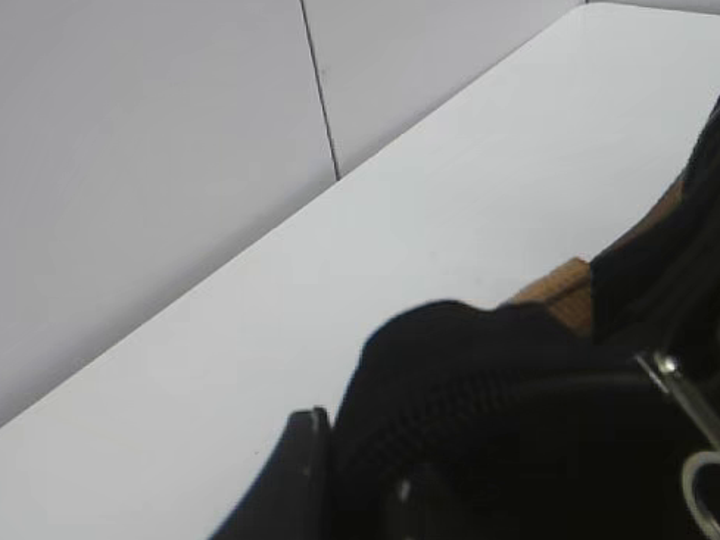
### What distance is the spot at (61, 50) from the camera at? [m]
0.416 m.

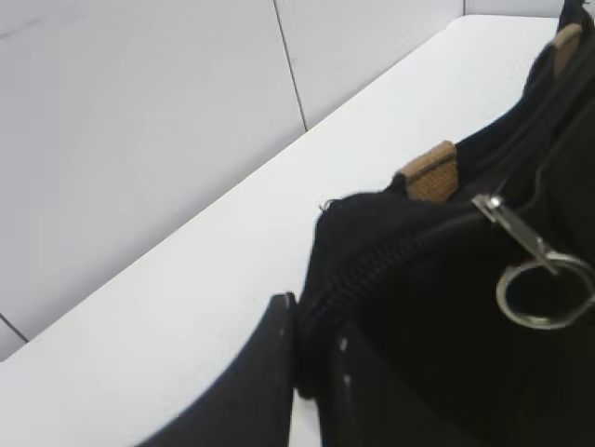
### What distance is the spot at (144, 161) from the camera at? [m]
0.454 m.

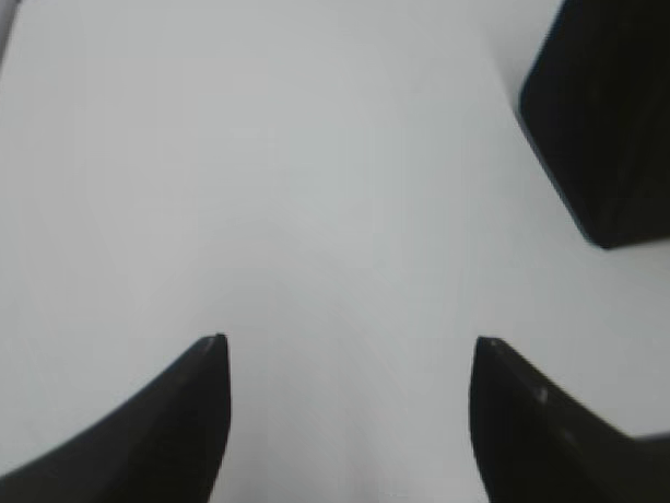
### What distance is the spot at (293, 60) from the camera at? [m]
0.440 m.

